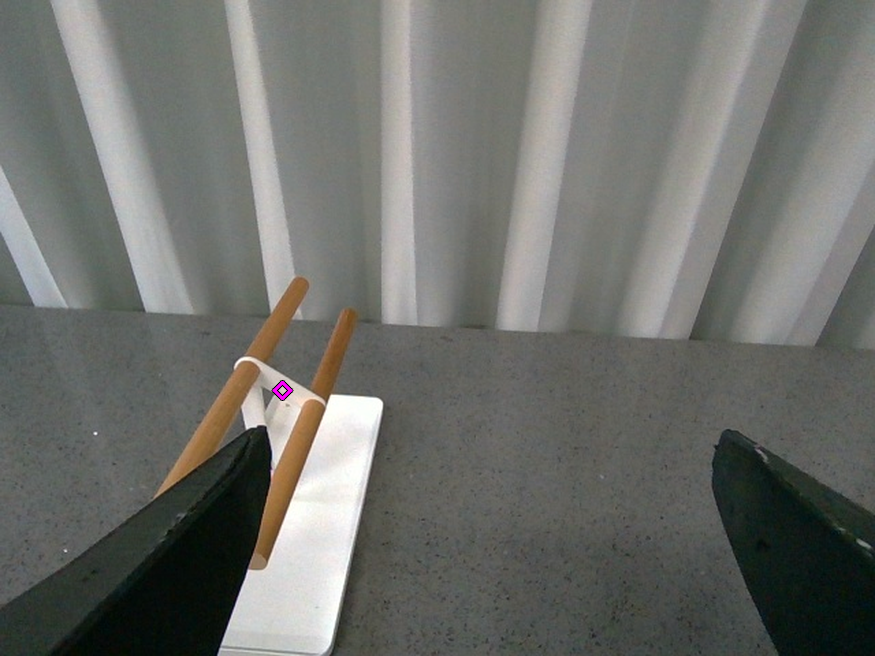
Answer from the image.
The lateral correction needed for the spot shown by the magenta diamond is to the left.
